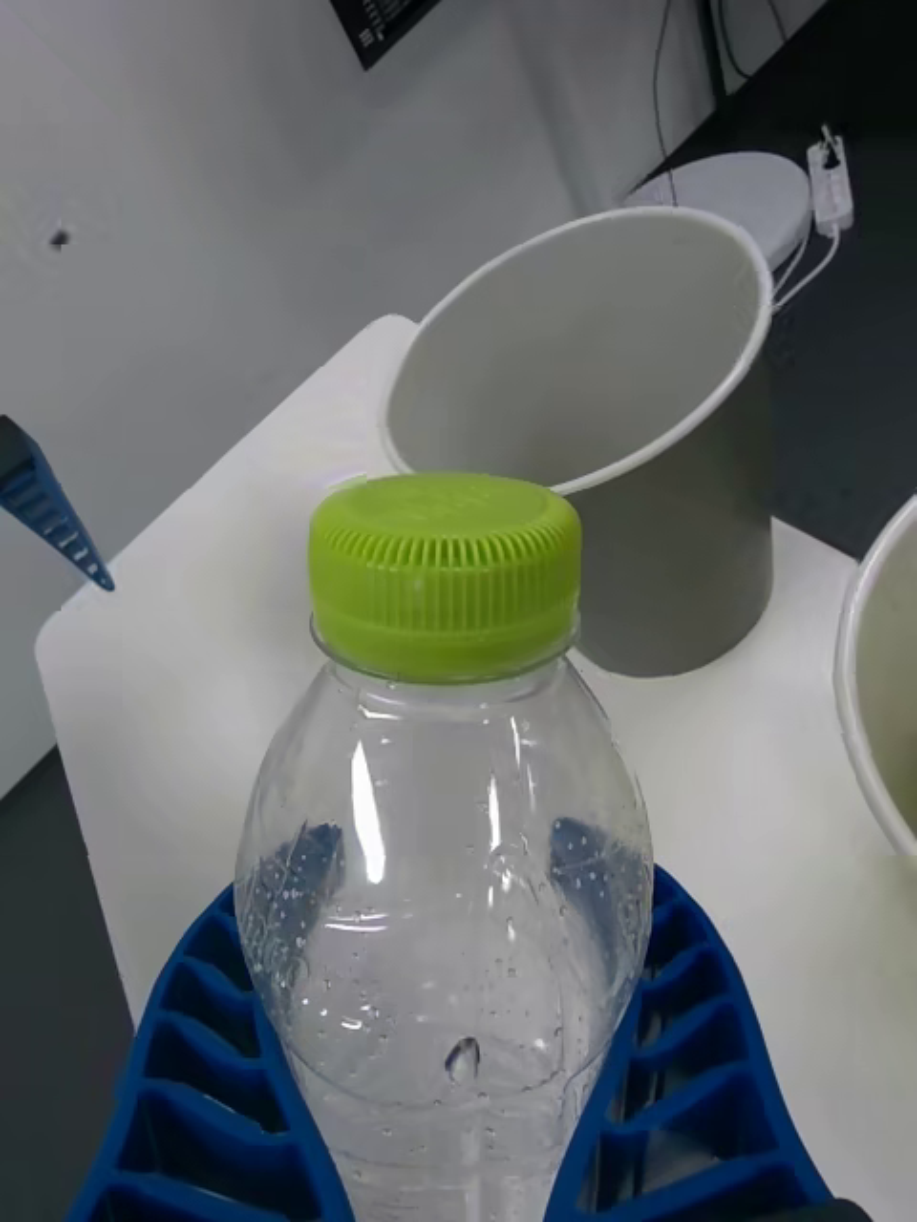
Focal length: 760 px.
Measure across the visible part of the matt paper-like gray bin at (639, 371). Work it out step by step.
Actual size ≈ 20.1 cm
Opposite edges: (384, 442), (770, 442)
Apparent size = 770 - 384 = 386 px
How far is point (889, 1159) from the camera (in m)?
0.339
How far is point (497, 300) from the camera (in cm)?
46.1
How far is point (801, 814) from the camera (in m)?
0.429
